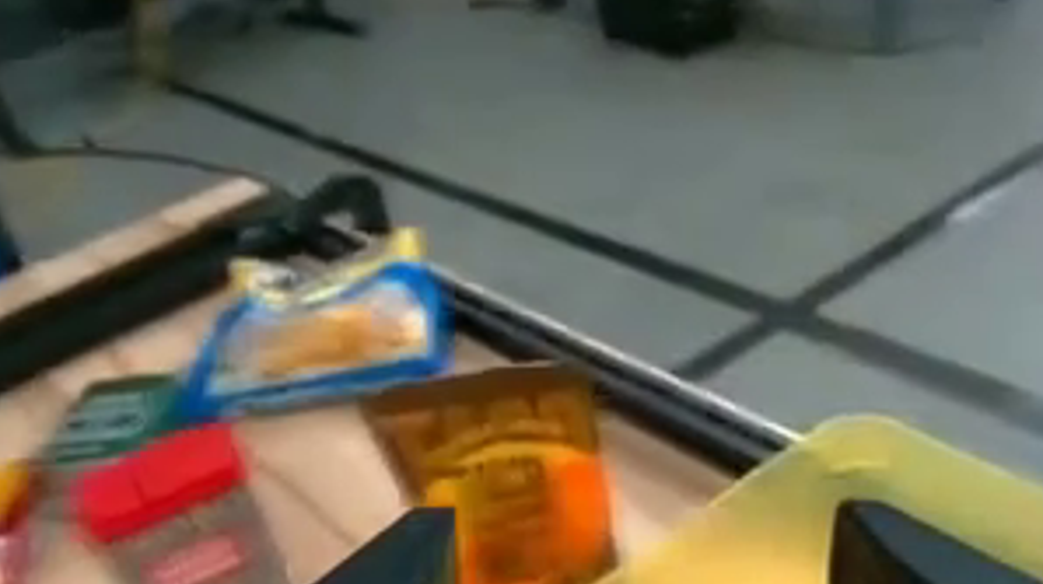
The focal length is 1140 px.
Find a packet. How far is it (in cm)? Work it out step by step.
Pixel: (330, 333)
Endpoints: (206, 344), (443, 301)
Apparent size = √((443 - 206)² + (344 - 301)²) = 241 px
Actual size ≈ 13.5 cm
Depth = focal length × actual size / apparent size = 1140 × 13.5 / 241 = 63.9 cm
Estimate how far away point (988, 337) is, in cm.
205.7
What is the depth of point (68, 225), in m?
3.256
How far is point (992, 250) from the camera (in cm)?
231.1
